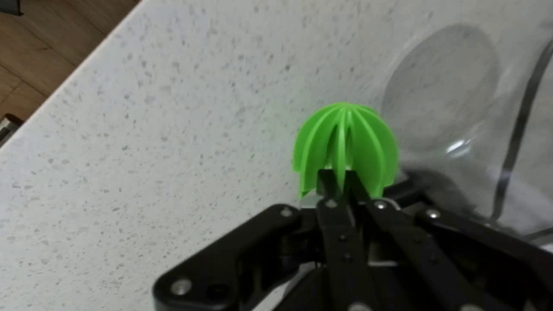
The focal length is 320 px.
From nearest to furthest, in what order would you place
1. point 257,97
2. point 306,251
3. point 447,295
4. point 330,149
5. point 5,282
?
point 447,295, point 306,251, point 330,149, point 257,97, point 5,282

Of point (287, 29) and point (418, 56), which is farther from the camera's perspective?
point (418, 56)

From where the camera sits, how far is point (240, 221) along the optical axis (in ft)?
0.830

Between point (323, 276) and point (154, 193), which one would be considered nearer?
point (323, 276)

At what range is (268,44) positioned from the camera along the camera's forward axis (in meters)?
0.185

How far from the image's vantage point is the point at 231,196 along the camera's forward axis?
0.237 metres

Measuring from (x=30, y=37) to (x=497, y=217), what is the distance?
3.776ft

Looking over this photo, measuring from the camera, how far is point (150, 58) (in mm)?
172

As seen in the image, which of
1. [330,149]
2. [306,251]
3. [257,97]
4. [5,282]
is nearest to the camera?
[306,251]

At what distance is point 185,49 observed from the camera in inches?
6.86

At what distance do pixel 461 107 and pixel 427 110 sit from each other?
0.031 m

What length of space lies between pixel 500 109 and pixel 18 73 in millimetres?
1180

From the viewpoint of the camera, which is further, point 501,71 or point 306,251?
point 501,71

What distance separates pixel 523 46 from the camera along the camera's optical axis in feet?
0.769

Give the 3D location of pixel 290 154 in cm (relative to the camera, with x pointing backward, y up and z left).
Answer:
(-23.2, 0.1, -0.9)

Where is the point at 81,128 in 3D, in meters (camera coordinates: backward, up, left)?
(-0.181, 0.016, 0.113)

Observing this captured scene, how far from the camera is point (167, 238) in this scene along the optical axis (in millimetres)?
242

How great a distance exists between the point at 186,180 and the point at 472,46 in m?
0.222

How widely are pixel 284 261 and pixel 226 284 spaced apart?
4.0 centimetres

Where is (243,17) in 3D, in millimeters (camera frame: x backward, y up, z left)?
(-173, 76, 19)

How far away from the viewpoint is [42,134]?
0.583 ft

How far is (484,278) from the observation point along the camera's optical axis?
0.103m

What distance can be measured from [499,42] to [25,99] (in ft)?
3.938
